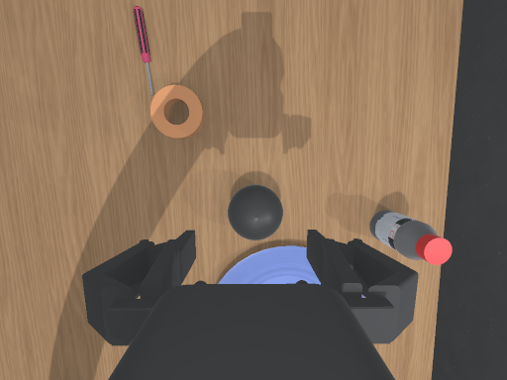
how much distance between gripper fingers and the roll of tape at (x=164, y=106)
Answer: 229 millimeters.
Which way must you shift to be aligned with the surface at (x=260, y=20): left or right?
Answer: Right.
For this image, determine the depth of the screwdriver.
Answer: 296 millimeters.
